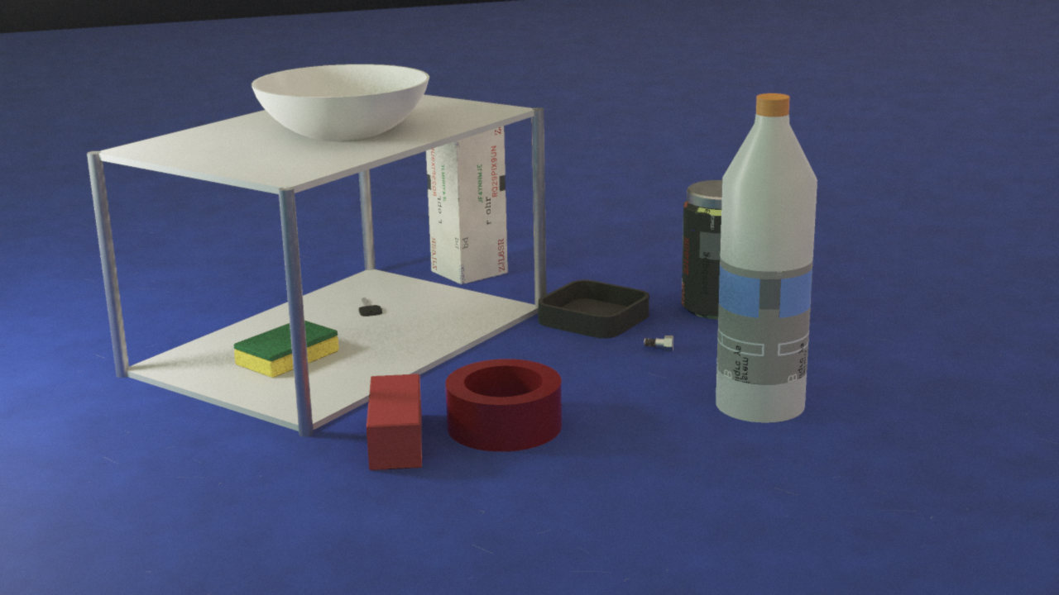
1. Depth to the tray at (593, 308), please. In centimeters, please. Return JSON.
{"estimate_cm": 162}
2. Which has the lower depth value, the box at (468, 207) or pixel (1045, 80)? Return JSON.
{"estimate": "box at (468, 207)"}
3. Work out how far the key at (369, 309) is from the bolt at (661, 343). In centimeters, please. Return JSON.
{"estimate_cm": 36}
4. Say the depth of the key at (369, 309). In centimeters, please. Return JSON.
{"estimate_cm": 161}
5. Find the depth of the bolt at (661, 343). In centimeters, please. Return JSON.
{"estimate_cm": 149}
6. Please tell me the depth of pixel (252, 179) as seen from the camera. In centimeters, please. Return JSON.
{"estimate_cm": 126}
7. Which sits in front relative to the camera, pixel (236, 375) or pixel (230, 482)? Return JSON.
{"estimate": "pixel (230, 482)"}
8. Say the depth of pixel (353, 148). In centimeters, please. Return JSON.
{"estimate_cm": 137}
